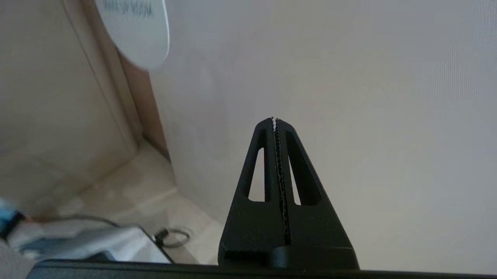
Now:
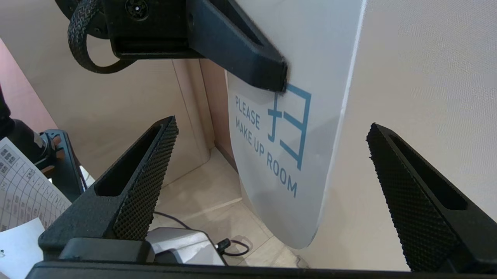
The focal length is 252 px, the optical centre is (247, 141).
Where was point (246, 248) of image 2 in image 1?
[186, 237]
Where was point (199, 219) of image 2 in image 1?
[133, 215]
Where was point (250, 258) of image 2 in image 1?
[191, 245]
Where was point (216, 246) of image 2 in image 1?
[153, 239]
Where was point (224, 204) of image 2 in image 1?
[159, 196]
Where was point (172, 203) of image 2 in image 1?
[101, 204]
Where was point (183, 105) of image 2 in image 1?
[101, 95]
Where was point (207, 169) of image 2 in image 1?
[137, 163]
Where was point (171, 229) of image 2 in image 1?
[98, 231]
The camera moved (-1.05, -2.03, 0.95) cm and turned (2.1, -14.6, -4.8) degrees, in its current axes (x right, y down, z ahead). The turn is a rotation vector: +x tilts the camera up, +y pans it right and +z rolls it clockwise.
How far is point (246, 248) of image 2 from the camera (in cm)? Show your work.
In image 1: (186, 237)
Lens distortion: small
With the camera's turn undone = (186, 237) rotated by (-2.1, 14.6, 4.8) degrees = (243, 242)
Disparity in y = 242 − 248 = -6 px, too small to triangulate
Depth ≈ 85.5 cm
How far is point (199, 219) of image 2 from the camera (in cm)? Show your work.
In image 1: (133, 215)
Lens distortion: small
With the camera's turn undone = (133, 215) rotated by (-2.1, 14.6, 4.8) degrees = (197, 212)
Disparity in y = 212 − 219 = -7 px, too small to triangulate
Depth ≈ 94.7 cm
